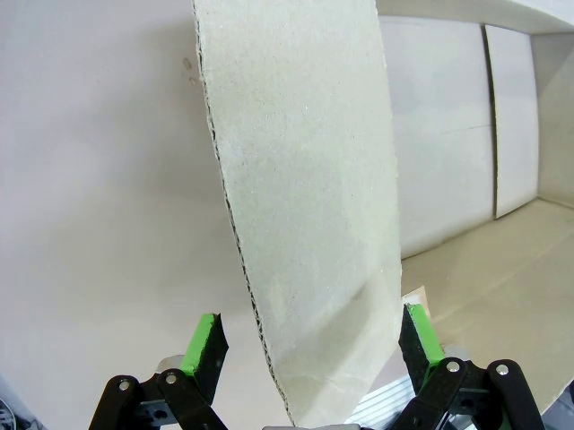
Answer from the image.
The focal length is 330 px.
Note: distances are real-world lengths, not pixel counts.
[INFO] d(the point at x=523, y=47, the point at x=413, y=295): 37.4 centimetres
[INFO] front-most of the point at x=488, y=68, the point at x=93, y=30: the point at x=93, y=30
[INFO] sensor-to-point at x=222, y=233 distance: 26.9 centimetres
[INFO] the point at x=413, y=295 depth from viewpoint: 22.1 centimetres
